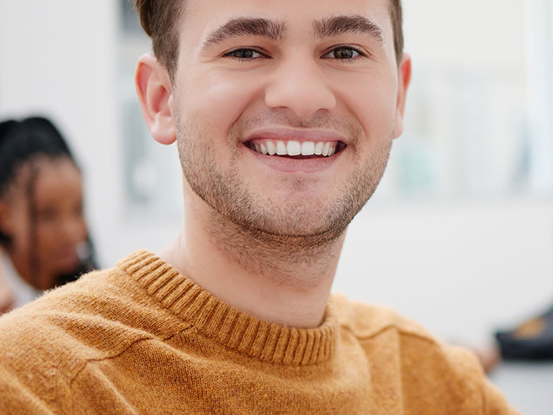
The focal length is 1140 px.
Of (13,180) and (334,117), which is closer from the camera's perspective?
(334,117)

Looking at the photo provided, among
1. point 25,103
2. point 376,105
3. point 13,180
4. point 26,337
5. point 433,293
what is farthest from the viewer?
point 433,293

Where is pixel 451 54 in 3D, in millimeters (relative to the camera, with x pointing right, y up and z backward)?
(899, 788, -5810)

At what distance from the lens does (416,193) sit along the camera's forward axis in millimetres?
4758

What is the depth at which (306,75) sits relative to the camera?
1.03m

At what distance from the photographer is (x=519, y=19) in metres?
5.14

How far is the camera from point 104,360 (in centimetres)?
93

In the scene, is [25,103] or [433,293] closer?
[25,103]

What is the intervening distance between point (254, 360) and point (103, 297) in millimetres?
143

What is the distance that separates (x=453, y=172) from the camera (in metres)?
5.56

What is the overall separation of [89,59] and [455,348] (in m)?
2.52

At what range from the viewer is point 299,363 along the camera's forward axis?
1.05 m

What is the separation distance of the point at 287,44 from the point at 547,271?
4129 millimetres

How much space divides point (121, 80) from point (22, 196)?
1.11 metres

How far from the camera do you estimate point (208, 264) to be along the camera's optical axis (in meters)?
1.05

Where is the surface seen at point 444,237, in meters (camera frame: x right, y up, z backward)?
(0.68, -0.12, -4.57)

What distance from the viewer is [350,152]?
1.07 m

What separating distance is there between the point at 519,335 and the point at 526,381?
0.35 m

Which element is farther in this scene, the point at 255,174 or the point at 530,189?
the point at 530,189

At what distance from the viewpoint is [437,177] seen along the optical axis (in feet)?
17.4

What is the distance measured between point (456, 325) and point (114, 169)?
1.67 m

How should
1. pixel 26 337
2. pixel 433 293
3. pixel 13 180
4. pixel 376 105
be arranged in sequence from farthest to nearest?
pixel 433 293 > pixel 13 180 > pixel 376 105 > pixel 26 337

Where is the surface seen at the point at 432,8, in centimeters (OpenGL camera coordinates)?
(74, 94, -537)
